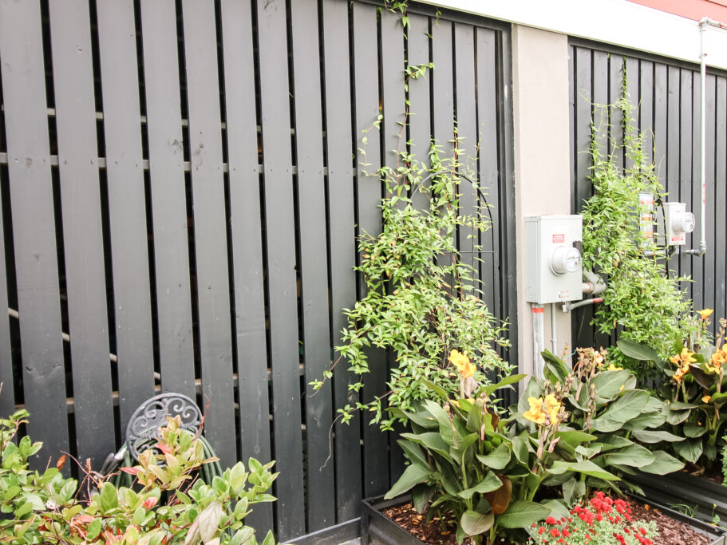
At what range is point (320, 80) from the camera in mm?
3347

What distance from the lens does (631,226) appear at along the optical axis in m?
4.32

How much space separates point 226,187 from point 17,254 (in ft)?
3.38

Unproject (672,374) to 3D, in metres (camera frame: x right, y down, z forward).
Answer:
(2.04, 0.67, 3.79)

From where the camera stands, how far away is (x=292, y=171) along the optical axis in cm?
327

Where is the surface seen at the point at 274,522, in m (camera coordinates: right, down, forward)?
(-0.50, 1.40, 3.25)

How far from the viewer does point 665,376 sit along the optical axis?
4021 millimetres

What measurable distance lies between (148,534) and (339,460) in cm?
187

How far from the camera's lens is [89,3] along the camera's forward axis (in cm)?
276

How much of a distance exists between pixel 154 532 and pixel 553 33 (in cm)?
399

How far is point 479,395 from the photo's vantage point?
3052 mm

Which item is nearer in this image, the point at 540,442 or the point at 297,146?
the point at 540,442

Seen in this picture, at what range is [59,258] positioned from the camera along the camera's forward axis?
9.58 feet

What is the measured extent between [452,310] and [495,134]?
133 cm

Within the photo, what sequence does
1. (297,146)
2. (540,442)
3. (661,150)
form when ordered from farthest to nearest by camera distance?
(661,150) → (297,146) → (540,442)

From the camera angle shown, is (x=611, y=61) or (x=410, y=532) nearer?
(x=410, y=532)

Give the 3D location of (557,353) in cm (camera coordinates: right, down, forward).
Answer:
(141, 59, 419)

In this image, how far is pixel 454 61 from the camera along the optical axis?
12.4 feet

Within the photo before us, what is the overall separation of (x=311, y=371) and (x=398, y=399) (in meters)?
0.52

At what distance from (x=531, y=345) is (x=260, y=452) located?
2.00m

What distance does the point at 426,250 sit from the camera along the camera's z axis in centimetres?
337

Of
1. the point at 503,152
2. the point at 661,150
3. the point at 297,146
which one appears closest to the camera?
the point at 297,146

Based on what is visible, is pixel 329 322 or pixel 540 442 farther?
pixel 329 322
